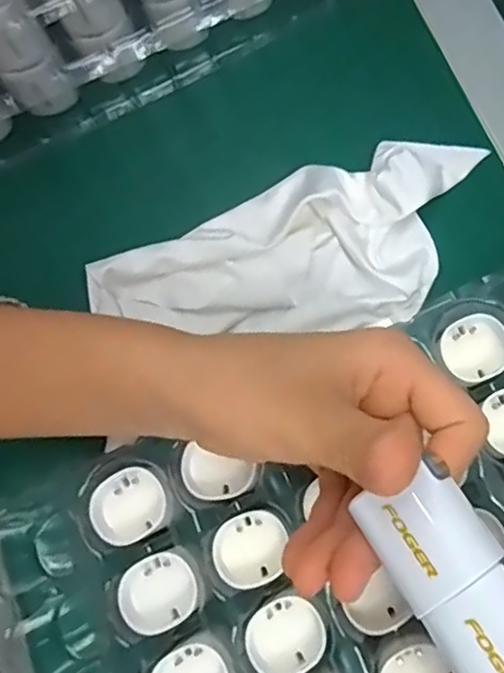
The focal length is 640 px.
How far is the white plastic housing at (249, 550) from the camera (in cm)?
26.3
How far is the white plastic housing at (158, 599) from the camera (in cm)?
25.7
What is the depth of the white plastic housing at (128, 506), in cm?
26.7
